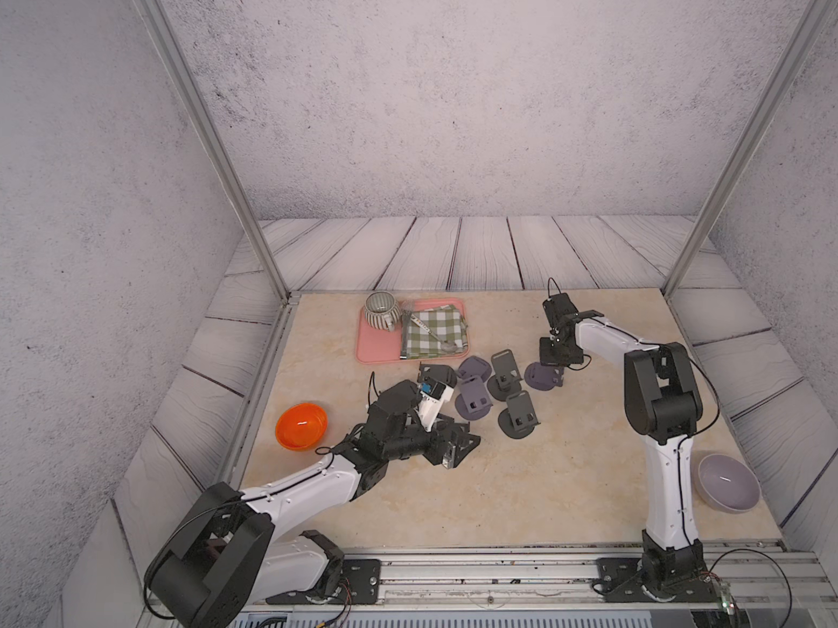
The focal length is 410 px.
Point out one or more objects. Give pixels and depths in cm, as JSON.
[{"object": "white handled spoon", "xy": [451, 346], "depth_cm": 107.8}, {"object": "green checkered cloth", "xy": [447, 323], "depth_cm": 114.4}, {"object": "aluminium front rail", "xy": [785, 586], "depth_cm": 74.2}]
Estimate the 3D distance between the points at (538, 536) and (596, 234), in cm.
77.6
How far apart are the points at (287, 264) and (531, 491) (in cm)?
90.7
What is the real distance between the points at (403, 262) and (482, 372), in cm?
41.1
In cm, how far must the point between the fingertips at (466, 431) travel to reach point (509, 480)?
16.2
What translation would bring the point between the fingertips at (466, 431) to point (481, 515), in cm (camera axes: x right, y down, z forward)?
3.1, 17.4, 1.0
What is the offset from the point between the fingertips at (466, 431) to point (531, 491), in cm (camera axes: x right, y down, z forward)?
13.9, 13.7, 4.0
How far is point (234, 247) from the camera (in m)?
1.024
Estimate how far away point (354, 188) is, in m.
1.017
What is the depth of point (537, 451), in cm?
91.4
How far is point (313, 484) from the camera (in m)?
0.541
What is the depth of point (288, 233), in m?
1.118
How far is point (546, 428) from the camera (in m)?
0.950
